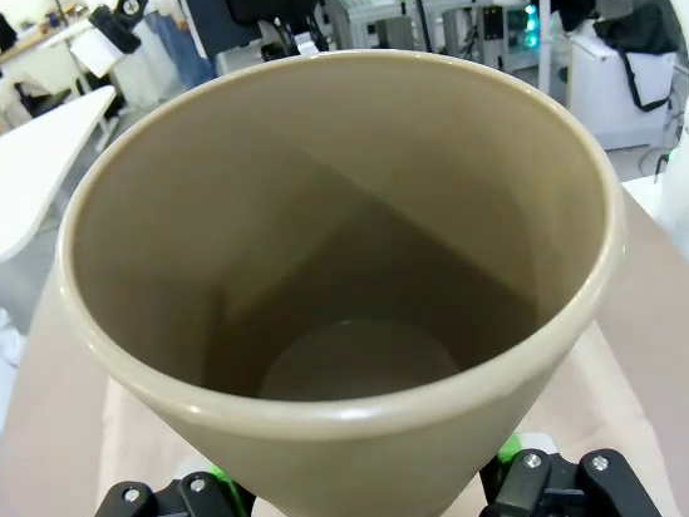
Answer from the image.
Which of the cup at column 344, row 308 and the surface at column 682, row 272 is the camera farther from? the surface at column 682, row 272
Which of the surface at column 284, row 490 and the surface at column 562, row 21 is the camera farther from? the surface at column 562, row 21
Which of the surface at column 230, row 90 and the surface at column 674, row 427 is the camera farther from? the surface at column 674, row 427
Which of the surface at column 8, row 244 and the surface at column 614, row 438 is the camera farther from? the surface at column 8, row 244
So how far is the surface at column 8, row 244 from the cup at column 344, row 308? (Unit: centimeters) 61.0 cm
